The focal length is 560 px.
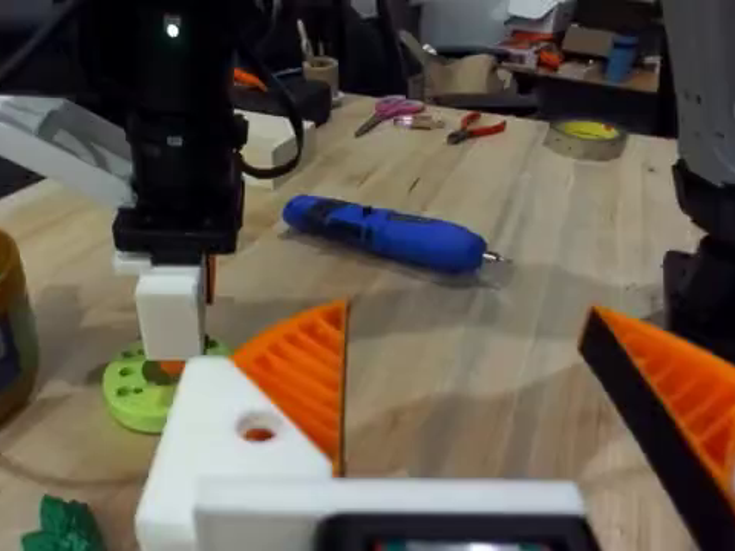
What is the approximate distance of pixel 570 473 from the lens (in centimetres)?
34.9

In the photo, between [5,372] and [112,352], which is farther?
[112,352]

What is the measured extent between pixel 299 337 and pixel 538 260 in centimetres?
43.6

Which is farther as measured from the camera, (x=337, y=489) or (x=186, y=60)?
(x=186, y=60)

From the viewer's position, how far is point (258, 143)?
672 millimetres

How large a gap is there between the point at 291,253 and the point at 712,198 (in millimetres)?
345

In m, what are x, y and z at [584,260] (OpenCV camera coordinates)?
(0.213, -0.014, 0.567)

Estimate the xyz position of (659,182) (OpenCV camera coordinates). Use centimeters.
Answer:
(37.0, -11.8, 74.0)

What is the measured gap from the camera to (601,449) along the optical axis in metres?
0.367

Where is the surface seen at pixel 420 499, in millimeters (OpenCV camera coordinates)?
(9, 40, 101)

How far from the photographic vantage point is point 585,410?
395 millimetres

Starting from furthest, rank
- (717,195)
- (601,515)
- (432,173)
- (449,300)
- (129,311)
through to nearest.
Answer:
(432,173) > (449,300) > (129,311) > (717,195) > (601,515)

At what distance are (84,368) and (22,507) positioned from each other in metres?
0.115

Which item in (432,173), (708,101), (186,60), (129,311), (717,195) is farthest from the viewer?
(432,173)

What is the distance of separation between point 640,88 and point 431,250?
1.736 meters

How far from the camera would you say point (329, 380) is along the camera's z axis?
16.6 centimetres

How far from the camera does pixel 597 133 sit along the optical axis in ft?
2.686

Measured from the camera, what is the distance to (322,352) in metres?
0.166

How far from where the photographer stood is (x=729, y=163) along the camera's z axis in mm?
368

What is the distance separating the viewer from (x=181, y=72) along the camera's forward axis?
26.3 centimetres

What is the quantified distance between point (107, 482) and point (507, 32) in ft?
7.234

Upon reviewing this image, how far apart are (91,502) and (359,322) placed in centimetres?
23.4
